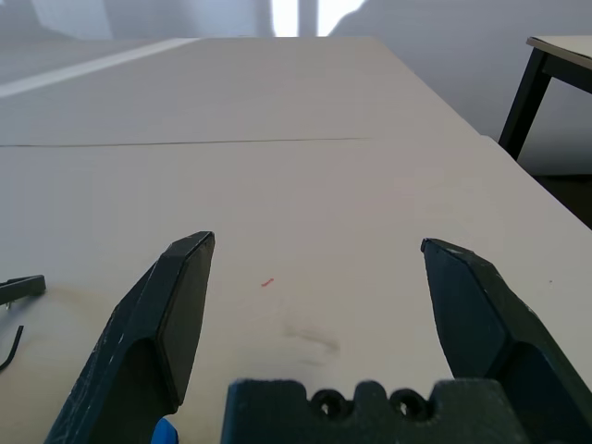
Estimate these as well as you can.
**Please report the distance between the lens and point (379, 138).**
0.386 metres.

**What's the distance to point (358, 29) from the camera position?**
0.846 metres.

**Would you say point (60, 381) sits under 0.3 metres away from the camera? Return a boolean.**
True

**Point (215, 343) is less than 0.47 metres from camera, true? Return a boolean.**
True

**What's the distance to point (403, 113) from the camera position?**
0.433 metres.

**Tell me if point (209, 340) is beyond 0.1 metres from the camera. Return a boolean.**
True

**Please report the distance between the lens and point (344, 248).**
0.255 metres.

